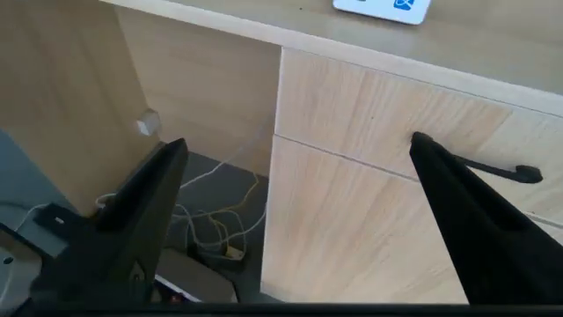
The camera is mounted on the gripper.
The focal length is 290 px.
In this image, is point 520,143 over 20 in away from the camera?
no
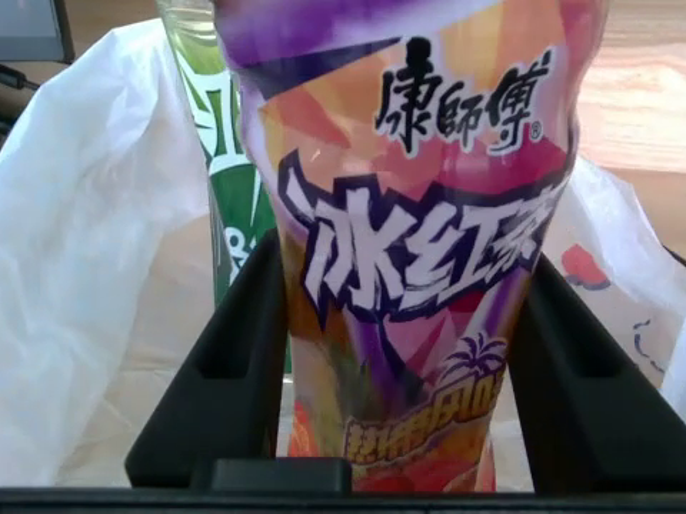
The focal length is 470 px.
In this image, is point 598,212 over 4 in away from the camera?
yes
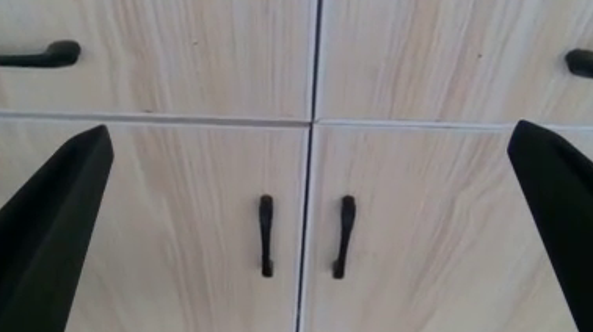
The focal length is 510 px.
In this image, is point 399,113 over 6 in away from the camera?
yes
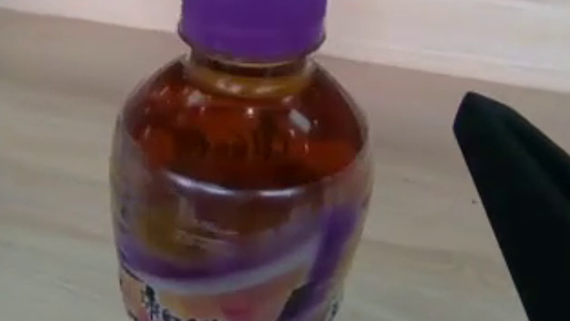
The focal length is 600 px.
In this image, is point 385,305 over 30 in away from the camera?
no
